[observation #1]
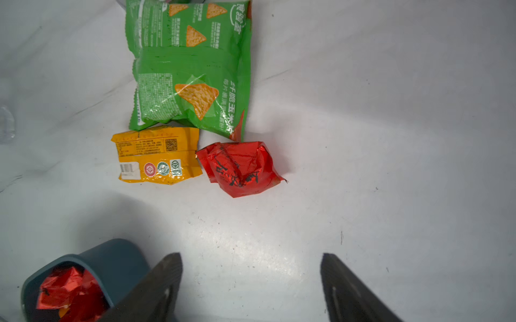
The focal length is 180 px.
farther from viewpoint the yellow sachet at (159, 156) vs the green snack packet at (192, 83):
the yellow sachet
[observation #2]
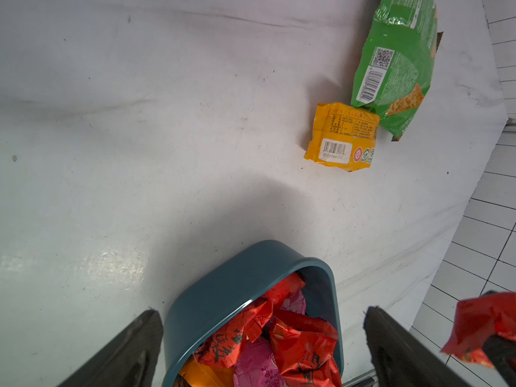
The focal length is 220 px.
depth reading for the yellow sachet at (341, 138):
209 mm
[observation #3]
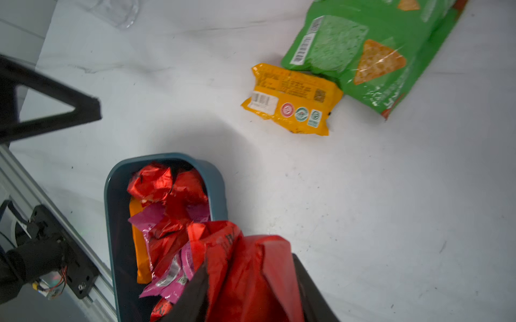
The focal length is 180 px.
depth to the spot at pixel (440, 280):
192 mm
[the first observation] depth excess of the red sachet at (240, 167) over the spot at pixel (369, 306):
116 mm
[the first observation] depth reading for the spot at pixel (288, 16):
183 mm
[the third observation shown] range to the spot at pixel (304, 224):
232 mm
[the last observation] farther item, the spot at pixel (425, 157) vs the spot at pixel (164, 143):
the spot at pixel (164, 143)
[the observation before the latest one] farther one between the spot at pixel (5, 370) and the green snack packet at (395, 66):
the green snack packet at (395, 66)
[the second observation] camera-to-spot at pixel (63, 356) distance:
157 mm
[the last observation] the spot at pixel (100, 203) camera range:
334 mm
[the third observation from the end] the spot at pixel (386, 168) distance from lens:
172 mm
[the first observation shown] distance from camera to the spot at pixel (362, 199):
179 mm
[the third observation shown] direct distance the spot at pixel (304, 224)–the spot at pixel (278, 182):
59 mm
